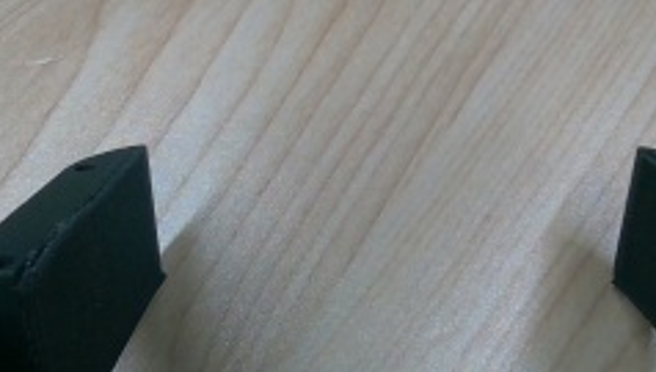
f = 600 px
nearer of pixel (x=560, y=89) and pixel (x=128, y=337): pixel (x=128, y=337)
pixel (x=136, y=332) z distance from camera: 99mm
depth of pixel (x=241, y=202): 108mm
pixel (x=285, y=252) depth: 104mm
